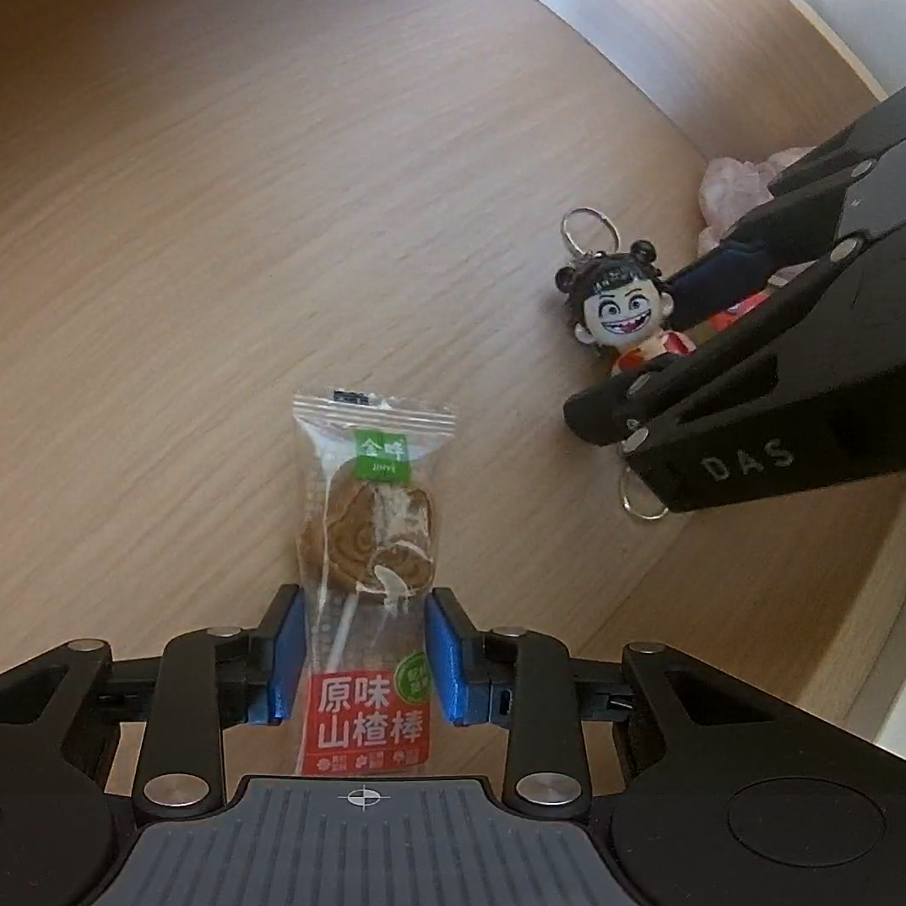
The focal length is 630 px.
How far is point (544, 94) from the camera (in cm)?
20.9
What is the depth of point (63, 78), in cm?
17.4
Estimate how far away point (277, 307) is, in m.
0.173
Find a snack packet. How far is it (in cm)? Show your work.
Position in the image: (371, 668)
Opposite edges: (302, 583), (432, 582)
Size in the image = √((432 - 302)² + (583 - 582)²) = 130 px
Actual size ≈ 3.0 cm
Distance = focal length · actual size / size in the image = 630 · 3.0 / 130 = 14.5 cm
